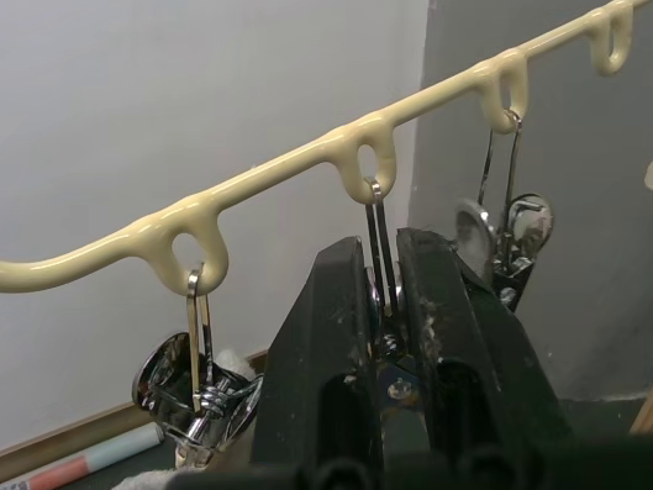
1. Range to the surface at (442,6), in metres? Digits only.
0.803
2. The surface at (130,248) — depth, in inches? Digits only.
4.2
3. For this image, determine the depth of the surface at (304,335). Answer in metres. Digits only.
0.075
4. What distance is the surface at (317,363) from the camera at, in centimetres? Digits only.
6.9
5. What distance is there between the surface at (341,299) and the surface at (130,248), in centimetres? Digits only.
5.3
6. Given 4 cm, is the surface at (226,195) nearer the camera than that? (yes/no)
No.
